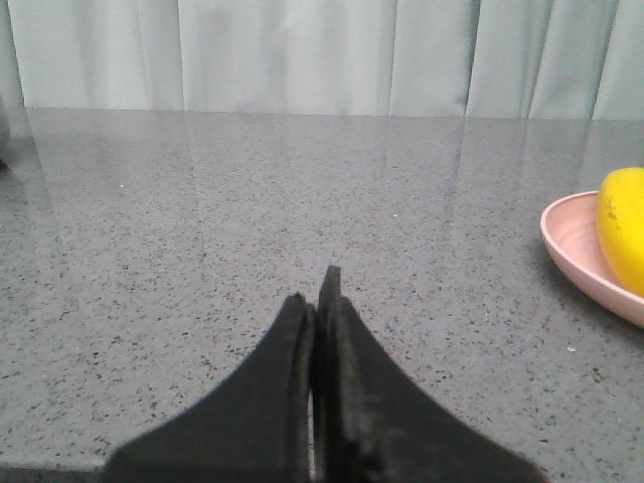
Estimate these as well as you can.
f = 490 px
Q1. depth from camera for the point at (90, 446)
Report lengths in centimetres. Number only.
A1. 19.2

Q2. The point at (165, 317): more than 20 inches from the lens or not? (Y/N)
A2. N.

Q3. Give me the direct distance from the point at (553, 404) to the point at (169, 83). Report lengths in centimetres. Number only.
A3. 69.9

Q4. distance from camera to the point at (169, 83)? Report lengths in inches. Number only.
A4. 29.8

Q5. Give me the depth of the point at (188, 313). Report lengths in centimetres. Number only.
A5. 27.3

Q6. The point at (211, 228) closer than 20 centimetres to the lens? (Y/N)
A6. N.

